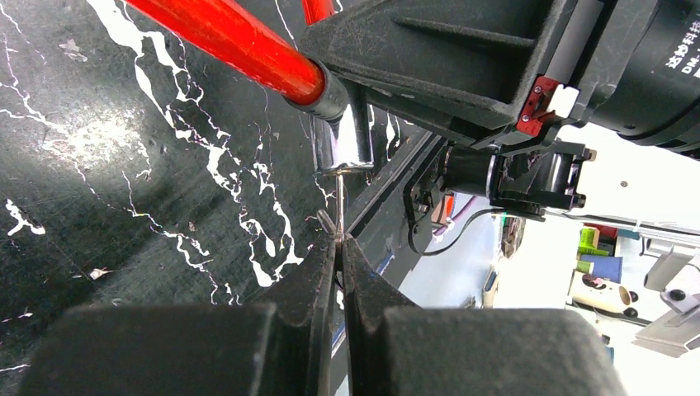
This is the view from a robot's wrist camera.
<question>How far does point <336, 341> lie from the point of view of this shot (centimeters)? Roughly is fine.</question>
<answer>32 cm</answer>
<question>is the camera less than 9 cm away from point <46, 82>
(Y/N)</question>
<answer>N</answer>
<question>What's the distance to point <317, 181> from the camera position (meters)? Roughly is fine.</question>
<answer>0.26 m</answer>
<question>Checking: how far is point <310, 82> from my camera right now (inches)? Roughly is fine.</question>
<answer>4 in</answer>
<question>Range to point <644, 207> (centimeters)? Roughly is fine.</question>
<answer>33 cm</answer>
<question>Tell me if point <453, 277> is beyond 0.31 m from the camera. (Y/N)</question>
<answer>Y</answer>
